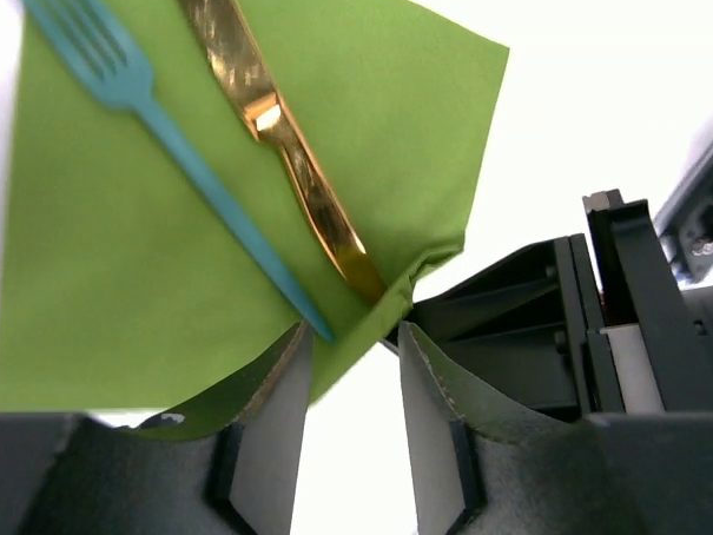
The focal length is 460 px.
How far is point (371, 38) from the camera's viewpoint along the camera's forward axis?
0.663 ft

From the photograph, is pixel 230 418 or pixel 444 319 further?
pixel 444 319

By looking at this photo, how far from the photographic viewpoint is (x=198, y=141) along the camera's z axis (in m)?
0.179

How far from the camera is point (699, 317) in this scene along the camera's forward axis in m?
0.112

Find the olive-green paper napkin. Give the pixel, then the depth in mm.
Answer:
(133, 259), 175 mm

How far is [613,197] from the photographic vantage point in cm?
13.7

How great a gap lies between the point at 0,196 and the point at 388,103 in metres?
0.155

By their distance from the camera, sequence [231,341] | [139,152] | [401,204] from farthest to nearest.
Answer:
[401,204]
[231,341]
[139,152]

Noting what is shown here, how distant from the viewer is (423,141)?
0.228 metres

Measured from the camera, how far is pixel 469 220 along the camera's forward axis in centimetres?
25.7

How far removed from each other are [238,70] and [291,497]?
150 millimetres

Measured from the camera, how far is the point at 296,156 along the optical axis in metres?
0.195

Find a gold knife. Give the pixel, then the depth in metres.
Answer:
[288,159], 0.194 metres

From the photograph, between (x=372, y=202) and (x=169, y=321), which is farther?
(x=372, y=202)

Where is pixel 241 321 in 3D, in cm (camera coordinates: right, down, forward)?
(-5.0, 2.3, 20.1)

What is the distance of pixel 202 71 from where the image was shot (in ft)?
0.567

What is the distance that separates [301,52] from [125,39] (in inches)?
2.55

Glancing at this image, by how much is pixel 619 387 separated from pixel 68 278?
0.176 metres

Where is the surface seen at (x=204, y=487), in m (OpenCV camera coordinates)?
(-0.018, 0.026, 0.053)

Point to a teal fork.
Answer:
(192, 153)
